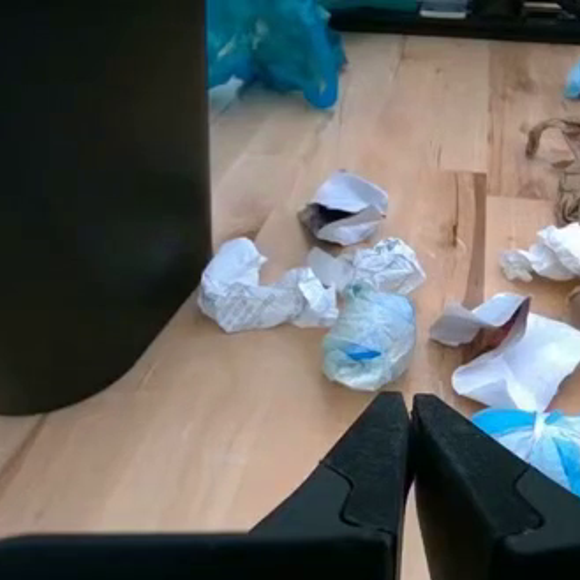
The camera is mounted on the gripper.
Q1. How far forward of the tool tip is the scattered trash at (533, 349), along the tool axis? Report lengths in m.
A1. 0.136 m

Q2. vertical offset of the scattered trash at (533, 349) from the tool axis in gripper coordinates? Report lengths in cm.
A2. 4.1 cm down

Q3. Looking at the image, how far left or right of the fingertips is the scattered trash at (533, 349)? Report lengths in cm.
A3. 6.3 cm to the right

